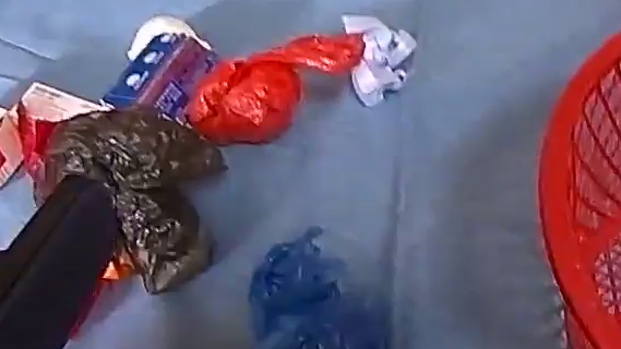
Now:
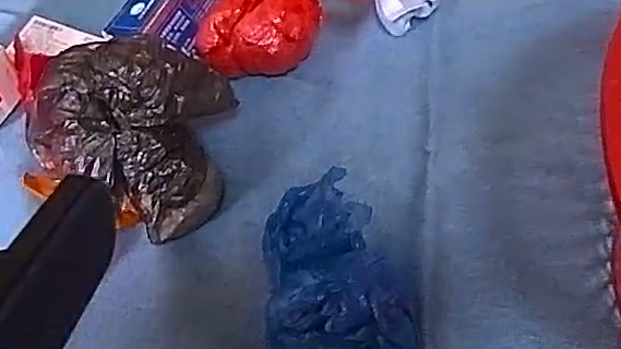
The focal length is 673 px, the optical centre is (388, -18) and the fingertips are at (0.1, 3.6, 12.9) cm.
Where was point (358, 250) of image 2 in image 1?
[334, 298]
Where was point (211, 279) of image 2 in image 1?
[202, 325]
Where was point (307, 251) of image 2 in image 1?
[288, 299]
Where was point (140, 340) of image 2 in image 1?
out of view
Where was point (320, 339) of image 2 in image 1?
out of view
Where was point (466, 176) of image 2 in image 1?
[433, 234]
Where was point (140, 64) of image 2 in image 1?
[138, 132]
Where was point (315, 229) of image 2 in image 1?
[296, 280]
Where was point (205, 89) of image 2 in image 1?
[197, 155]
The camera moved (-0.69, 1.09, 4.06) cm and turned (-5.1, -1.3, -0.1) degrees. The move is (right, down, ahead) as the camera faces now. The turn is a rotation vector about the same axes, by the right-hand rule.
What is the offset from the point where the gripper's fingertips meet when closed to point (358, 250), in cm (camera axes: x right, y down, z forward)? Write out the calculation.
Same point in image 1: (334, 298)
Lens distortion: too large to triangulate
Estimated depth ≈ 27.5 cm
Right of the camera ≈ -1.3 cm
Down from the camera ≈ 11.6 cm
Offset = (right, down, depth) - fingertips = (-1.3, 11.6, 27.5) - (0.1, 3.6, 12.9) = (-1.4, 8.0, 14.6) cm
Would the fingertips close on that exact spot? no
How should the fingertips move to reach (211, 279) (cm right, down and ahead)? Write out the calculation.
Same point in image 1: (202, 325)
Lens distortion: too large to triangulate
Estimated depth ≈ 31.9 cm
Right of the camera ≈ -9.3 cm
Down from the camera ≈ 15.6 cm
Offset = (right, down, depth) - fingertips = (-9.3, 15.6, 31.9) - (0.1, 3.6, 12.9) = (-9.4, 12.0, 19.0) cm
Would the fingertips close on that exact spot? no
